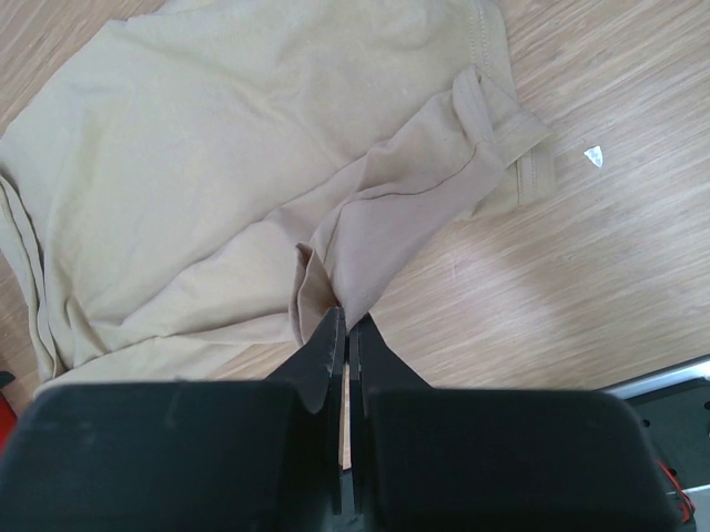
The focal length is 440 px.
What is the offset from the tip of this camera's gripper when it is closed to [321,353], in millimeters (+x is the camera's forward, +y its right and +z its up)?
(-48, -5, -2)

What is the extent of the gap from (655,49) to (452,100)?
122 mm

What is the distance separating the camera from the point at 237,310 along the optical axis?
0.406 meters

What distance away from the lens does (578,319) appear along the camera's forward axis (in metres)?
0.308

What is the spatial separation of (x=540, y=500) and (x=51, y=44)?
21.41 inches

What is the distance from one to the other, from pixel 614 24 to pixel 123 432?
1.091 ft

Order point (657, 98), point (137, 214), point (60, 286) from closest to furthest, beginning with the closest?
point (657, 98) < point (137, 214) < point (60, 286)

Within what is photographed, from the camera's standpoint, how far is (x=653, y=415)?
29.9cm

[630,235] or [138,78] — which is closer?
[630,235]

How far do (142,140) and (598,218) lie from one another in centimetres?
38.8

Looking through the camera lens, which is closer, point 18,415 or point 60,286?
point 60,286

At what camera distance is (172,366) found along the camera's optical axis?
0.450 meters

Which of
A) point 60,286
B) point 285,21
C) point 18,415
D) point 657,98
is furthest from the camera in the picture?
point 18,415

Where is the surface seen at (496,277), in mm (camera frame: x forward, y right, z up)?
(321, 103, -9)

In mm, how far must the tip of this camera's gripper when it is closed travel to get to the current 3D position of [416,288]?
200

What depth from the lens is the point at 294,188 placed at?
36.0 centimetres

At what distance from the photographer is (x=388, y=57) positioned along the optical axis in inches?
12.28

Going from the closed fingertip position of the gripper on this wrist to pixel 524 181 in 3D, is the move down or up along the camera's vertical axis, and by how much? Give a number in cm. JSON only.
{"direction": "up", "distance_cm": 7.5}

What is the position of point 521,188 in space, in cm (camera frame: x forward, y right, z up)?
(29.6, 11.3, 5.2)

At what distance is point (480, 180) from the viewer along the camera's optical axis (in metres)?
0.296

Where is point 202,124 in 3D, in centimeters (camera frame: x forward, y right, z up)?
(37.6, -13.4, 12.3)

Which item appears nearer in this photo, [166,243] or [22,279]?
[166,243]

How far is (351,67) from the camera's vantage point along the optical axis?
0.323 metres

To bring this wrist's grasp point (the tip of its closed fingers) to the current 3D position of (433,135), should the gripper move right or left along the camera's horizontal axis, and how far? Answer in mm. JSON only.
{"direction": "right", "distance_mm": 56}

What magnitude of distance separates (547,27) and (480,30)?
0.136 ft

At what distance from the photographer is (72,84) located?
0.416m

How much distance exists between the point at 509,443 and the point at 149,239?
449 mm
